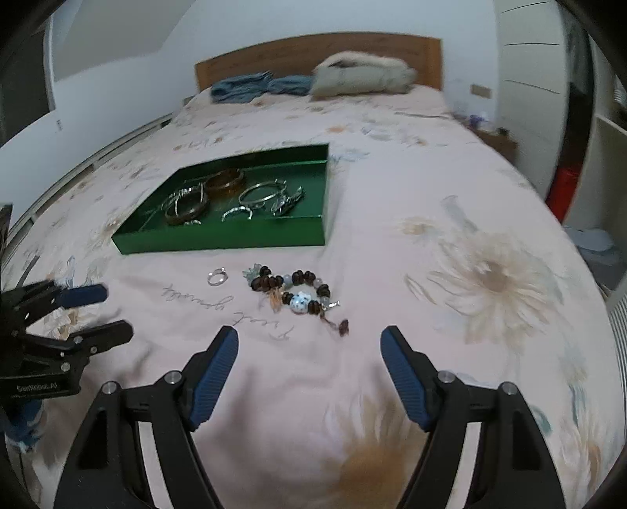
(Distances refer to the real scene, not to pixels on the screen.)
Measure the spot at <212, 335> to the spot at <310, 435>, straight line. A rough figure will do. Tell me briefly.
About 0.10 m apart.
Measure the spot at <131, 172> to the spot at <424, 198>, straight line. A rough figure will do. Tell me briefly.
About 0.86 m apart.
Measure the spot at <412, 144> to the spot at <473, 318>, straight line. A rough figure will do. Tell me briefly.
About 0.44 m apart.
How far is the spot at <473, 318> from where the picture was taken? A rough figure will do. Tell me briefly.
Roughly 0.15 m from the viewpoint.
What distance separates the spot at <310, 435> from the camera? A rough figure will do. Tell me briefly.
About 0.11 m from the camera.
